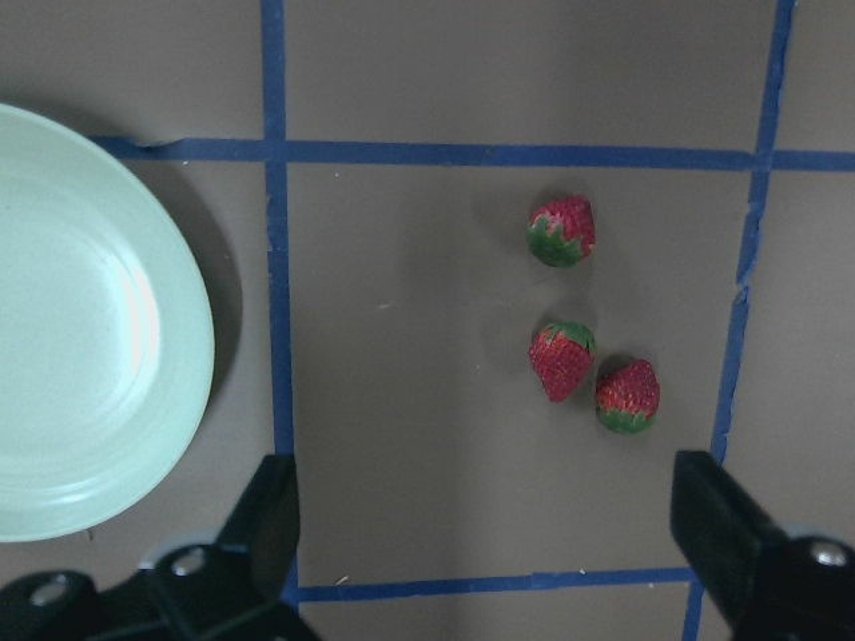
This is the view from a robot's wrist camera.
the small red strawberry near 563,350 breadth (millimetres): 31
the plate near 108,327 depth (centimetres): 29.2
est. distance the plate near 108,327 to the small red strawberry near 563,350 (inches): 8.4
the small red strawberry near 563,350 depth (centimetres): 29.8
